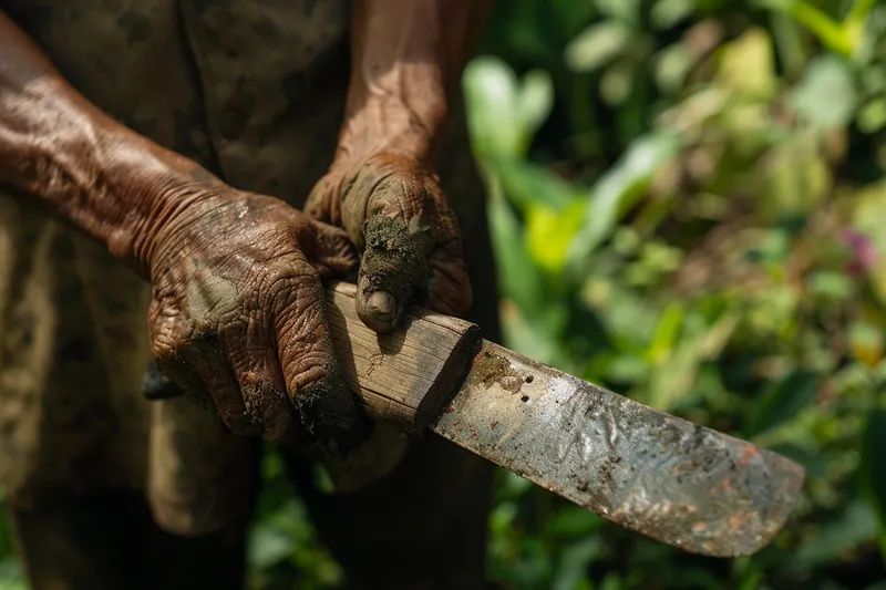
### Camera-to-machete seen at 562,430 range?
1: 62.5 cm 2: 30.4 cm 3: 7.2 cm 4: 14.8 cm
1

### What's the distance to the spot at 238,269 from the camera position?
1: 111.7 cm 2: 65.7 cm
2

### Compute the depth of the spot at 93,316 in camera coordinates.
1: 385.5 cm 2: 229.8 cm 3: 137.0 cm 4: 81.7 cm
4

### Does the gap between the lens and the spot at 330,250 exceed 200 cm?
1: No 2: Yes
1

